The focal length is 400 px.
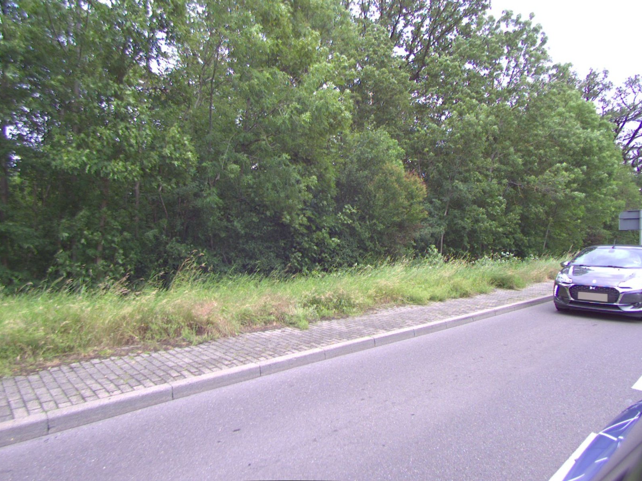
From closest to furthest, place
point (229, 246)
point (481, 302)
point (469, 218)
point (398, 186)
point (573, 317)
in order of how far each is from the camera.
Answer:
point (573, 317)
point (481, 302)
point (229, 246)
point (398, 186)
point (469, 218)

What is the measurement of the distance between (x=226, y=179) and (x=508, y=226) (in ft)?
52.7

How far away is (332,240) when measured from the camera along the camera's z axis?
1369 cm

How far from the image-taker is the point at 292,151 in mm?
12537

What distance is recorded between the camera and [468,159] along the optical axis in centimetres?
2033

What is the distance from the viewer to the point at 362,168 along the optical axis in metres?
16.6

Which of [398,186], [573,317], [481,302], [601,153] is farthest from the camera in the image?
[601,153]

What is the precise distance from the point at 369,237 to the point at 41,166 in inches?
446

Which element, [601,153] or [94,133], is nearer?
[94,133]

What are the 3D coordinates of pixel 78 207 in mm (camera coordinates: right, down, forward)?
(-6954, -915, 10937)

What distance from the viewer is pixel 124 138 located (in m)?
8.43

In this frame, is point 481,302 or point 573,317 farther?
point 481,302

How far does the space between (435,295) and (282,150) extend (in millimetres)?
5348

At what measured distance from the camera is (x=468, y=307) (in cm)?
845

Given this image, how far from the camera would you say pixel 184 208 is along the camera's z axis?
1254 centimetres

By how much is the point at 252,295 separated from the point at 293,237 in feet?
24.1

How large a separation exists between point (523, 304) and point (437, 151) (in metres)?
13.7

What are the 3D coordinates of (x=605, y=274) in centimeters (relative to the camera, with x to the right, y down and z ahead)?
(567, 65, 842)

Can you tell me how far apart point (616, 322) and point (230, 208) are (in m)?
10.1

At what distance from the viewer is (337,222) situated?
48.8 ft

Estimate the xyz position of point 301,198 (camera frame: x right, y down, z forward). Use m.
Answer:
(-0.67, -1.39, 13.60)

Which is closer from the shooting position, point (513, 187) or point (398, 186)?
point (398, 186)

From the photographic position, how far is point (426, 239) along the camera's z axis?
20149mm
